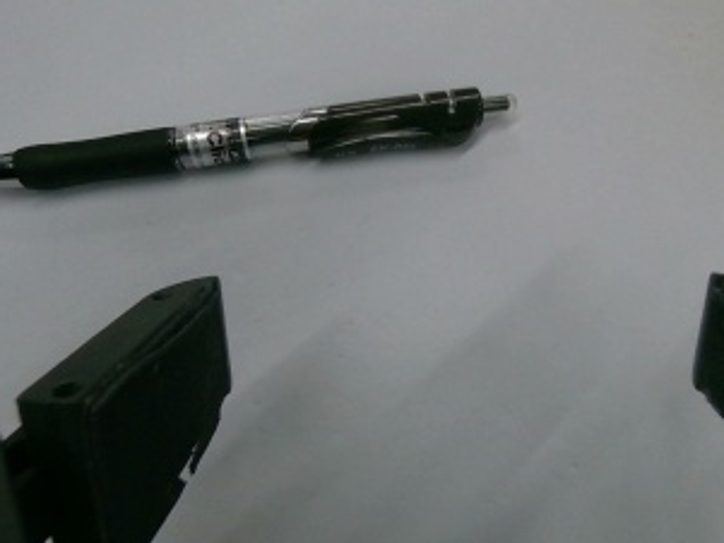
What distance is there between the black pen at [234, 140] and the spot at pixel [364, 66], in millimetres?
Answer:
53mm
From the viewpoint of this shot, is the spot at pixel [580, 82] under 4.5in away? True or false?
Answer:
false
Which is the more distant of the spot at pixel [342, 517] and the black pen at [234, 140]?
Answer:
the black pen at [234, 140]
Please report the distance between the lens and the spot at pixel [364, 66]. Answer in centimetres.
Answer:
16.8cm
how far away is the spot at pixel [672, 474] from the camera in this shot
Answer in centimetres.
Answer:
11.1cm
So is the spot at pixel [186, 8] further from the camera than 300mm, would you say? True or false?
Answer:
false
